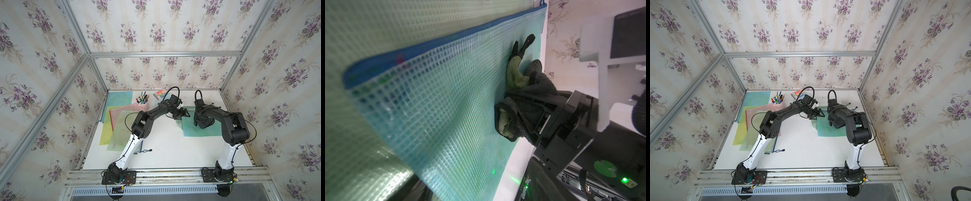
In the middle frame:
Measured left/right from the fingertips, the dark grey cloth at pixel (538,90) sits 7.2 centimetres right.
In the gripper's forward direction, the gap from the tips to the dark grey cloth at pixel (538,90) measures 7.4 centimetres.
